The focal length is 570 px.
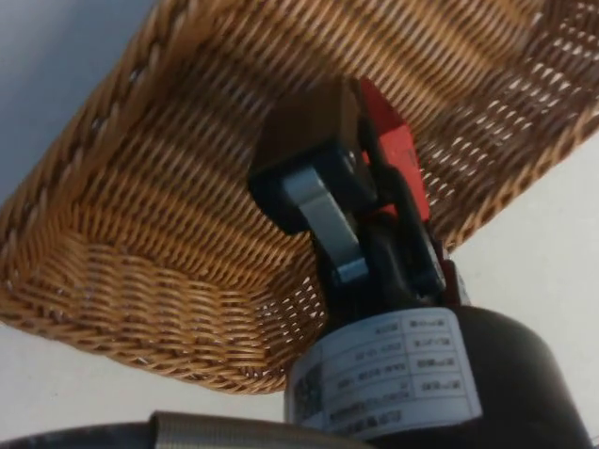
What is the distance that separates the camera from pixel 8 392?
0.381 metres

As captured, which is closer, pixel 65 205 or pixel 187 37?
pixel 187 37

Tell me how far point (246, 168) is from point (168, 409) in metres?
0.228

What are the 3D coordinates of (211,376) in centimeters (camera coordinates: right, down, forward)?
(-5.0, 8.6, 32.4)

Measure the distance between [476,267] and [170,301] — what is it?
0.223 metres

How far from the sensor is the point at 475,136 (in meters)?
0.296

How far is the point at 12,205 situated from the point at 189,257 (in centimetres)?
11.7

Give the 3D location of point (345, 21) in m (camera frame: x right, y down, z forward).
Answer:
(0.021, -0.092, 0.261)

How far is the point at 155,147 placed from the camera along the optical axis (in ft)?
0.920

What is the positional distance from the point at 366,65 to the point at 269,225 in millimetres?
105

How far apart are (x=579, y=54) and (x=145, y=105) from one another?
8.03 inches

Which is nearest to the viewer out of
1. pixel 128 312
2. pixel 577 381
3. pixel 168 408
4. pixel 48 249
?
pixel 48 249

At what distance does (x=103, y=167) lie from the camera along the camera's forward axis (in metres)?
0.282

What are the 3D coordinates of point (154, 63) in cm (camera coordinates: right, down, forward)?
(-5.2, -5.7, 20.7)

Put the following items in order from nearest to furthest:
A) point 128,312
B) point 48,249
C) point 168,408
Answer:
point 48,249 → point 128,312 → point 168,408

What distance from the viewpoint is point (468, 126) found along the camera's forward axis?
29.9cm

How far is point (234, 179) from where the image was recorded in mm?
302

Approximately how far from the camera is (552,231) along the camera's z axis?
413 mm

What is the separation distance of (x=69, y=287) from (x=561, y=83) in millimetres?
258

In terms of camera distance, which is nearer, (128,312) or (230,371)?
(128,312)

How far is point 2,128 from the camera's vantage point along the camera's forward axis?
26.7 cm

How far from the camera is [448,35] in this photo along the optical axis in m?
0.278

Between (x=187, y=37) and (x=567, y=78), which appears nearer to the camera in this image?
(x=187, y=37)
